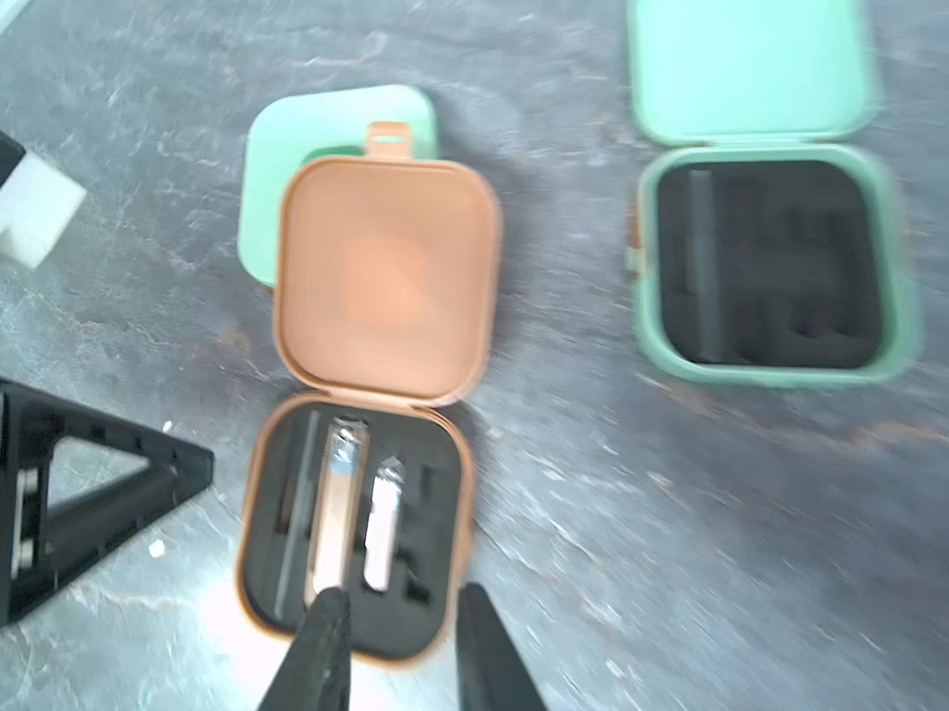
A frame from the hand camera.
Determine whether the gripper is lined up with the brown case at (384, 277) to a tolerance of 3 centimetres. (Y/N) Y
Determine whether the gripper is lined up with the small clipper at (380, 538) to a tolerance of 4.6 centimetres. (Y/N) N
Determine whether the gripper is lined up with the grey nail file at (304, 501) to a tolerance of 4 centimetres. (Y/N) N
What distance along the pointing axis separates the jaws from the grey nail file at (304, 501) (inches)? Approx. 5.0 inches.
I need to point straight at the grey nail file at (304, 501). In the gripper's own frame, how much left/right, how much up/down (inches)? Move 2.0 inches left and 3.5 inches down.
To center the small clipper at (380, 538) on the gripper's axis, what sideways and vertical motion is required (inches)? Move 0.5 inches left and 3.9 inches down.
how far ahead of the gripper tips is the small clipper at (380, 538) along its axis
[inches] 4.5 inches from the fingertips.
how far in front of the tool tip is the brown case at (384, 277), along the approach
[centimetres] Approximately 17.6 centimetres.
